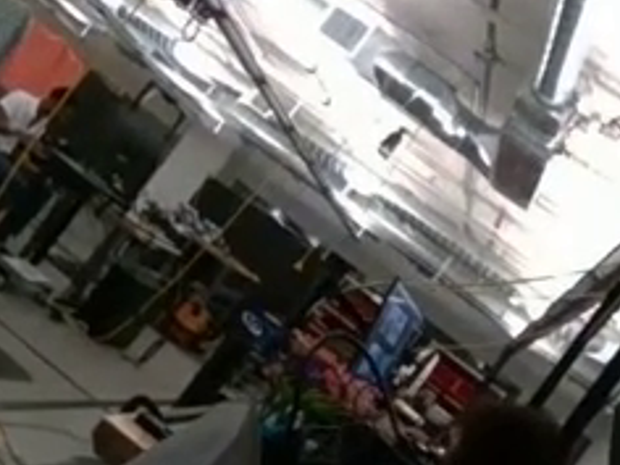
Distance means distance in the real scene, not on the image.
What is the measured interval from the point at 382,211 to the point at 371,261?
33.6 cm

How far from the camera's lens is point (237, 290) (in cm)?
568.7

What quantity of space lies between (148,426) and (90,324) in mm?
4035

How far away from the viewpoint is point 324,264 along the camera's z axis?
5.651 metres

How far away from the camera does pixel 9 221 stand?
5.645m

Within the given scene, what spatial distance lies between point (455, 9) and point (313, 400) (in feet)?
9.768

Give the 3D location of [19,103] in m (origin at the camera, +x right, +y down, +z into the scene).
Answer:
(-1.812, -0.797, 5.547)

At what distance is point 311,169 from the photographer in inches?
221.27

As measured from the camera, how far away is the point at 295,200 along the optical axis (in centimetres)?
567.6

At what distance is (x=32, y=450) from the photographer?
366.5 centimetres

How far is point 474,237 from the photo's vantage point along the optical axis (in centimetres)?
530.8

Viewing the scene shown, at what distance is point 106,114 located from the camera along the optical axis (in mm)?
5627

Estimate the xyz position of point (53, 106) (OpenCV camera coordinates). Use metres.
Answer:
(-1.599, -0.781, 5.542)

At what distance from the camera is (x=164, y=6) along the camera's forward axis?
5578mm

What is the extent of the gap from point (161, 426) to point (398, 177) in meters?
3.802

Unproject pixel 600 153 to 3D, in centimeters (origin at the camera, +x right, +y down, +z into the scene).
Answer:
(147.5, -39.8, 426.4)
